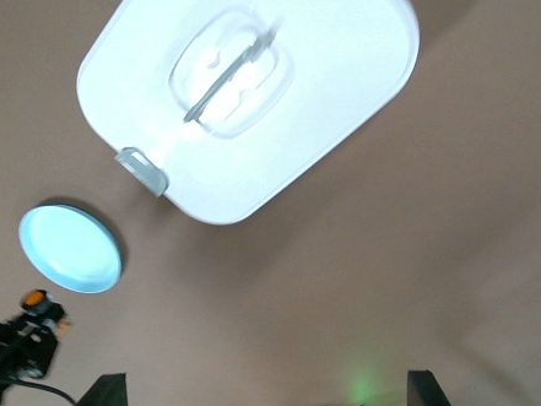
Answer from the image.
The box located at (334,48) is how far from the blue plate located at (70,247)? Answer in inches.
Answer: 25
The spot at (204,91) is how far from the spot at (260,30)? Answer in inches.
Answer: 3
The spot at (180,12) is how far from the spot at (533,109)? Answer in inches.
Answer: 17
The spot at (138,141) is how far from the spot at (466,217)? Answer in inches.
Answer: 17
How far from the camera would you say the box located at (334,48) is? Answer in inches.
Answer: 17
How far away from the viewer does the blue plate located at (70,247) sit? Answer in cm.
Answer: 86
